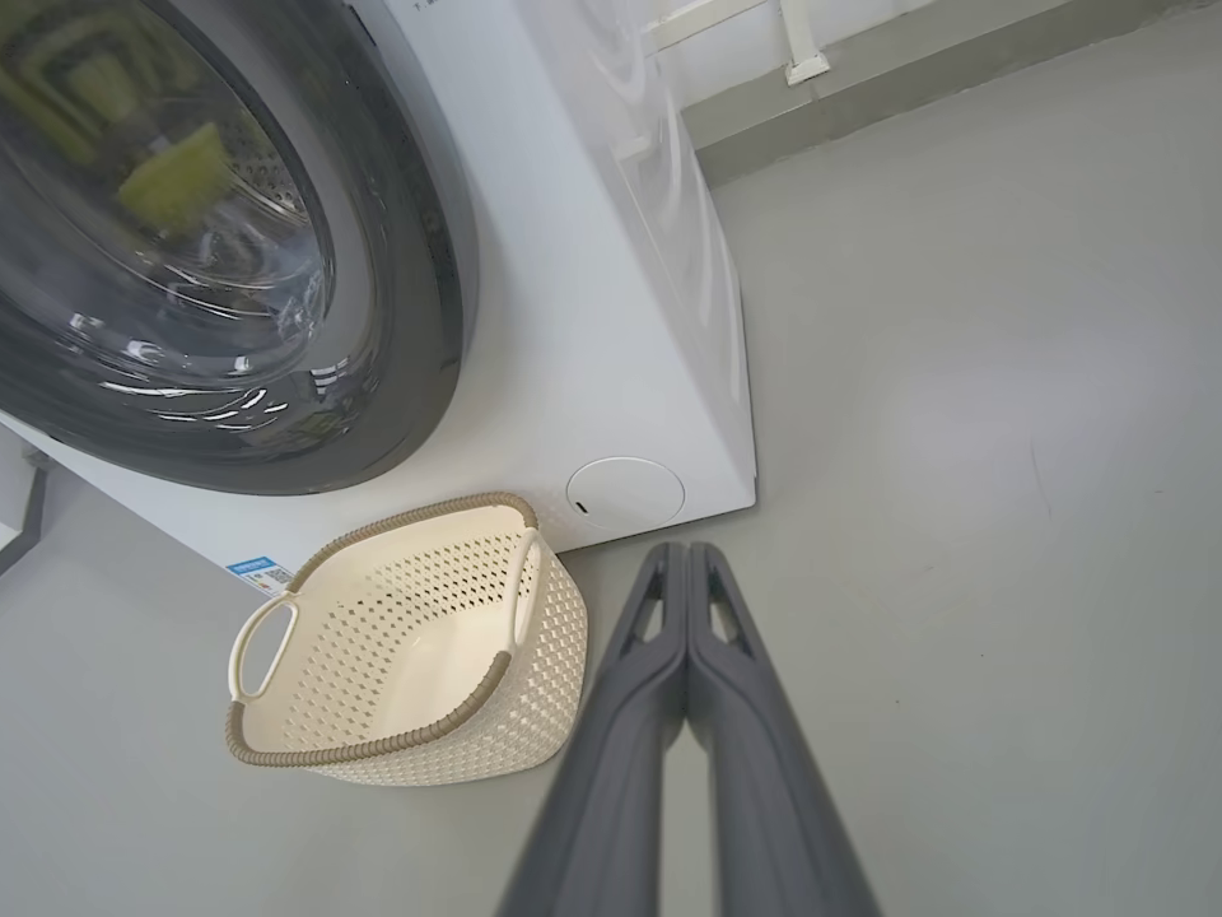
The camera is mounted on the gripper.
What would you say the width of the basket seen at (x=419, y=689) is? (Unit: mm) roughly 305 millimetres
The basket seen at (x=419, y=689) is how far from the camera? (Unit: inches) roughly 24.0 inches
